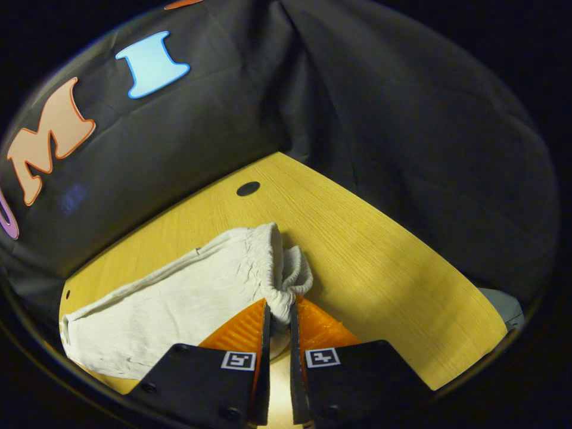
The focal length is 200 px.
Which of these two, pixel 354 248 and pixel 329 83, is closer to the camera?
pixel 354 248

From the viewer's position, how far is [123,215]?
40.5cm

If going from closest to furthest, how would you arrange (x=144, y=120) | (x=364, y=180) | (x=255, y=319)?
1. (x=255, y=319)
2. (x=144, y=120)
3. (x=364, y=180)

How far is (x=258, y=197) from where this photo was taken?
14.94 inches

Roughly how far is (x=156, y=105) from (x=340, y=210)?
49.3cm

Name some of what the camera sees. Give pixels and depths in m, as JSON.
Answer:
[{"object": "yellow wooden table", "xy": [383, 262], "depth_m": 0.194}]

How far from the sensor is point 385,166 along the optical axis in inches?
21.32

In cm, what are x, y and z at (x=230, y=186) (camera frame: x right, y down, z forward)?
(-13.5, -7.8, 45.4)

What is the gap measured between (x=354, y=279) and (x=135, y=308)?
1.018 feet

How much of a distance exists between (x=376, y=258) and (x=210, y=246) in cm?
21.6

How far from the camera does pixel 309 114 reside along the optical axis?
1.752ft

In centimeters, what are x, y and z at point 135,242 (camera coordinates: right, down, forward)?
(-39.2, 8.2, 38.1)

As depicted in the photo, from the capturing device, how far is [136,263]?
31.0 cm

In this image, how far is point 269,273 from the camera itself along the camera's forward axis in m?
0.144

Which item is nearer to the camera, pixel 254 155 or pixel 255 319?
pixel 255 319

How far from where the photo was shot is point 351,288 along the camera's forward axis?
18.2 centimetres

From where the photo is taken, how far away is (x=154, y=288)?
0.213 meters

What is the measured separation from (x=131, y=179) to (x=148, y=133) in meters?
0.143
